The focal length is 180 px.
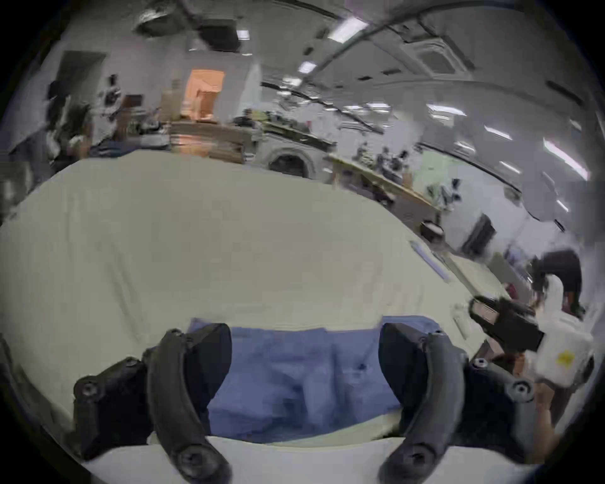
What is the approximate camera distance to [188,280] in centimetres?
23.8

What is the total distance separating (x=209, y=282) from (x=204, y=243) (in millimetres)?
98

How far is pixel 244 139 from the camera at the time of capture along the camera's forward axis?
1.29 meters

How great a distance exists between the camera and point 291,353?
21.2 centimetres

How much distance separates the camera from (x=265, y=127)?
1.20 meters

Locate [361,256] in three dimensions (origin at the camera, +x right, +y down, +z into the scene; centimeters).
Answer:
(17.8, 4.1, 52.8)

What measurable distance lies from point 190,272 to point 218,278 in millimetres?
49

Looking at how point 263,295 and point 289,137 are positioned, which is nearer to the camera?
point 263,295

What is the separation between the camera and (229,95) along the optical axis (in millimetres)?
4069

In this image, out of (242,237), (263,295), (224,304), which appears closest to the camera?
(224,304)

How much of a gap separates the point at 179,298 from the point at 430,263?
39.90 inches

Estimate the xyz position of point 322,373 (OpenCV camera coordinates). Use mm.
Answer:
(27, 176, 199)

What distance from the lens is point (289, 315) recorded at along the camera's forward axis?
26.7 centimetres

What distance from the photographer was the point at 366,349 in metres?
0.25

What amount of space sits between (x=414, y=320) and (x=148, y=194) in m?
0.76

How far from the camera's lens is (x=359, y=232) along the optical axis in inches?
27.08

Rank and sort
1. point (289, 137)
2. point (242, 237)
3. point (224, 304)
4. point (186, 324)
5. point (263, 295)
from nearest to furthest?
point (186, 324) < point (224, 304) < point (263, 295) < point (242, 237) < point (289, 137)

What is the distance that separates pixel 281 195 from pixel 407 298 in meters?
0.58

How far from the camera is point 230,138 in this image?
126.5cm

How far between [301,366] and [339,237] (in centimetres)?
43.5

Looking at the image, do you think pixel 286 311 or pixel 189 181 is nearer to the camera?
pixel 286 311

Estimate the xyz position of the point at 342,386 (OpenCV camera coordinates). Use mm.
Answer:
(54, 196, 190)

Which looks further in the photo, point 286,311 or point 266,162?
point 266,162
